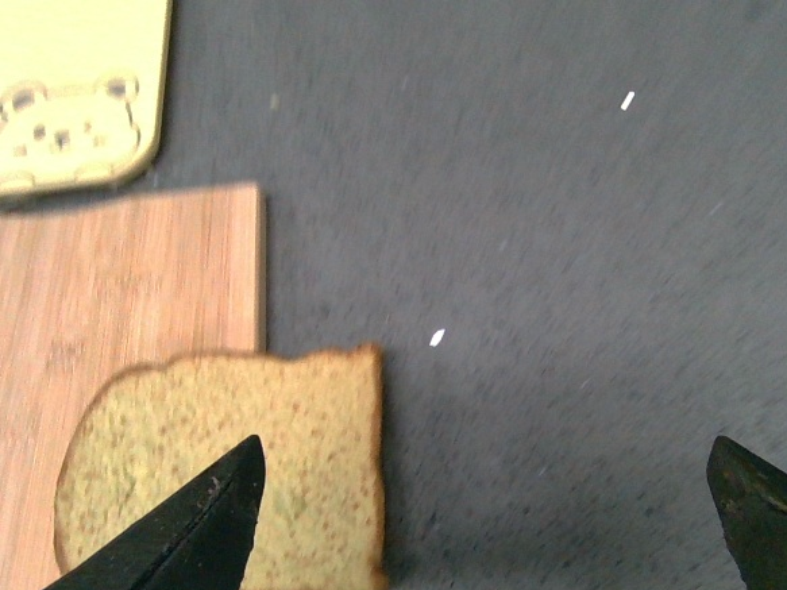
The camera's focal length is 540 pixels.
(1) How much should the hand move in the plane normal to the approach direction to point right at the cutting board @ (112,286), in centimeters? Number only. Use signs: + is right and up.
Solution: (-18, -6)
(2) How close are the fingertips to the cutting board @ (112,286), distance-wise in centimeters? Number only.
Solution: 27
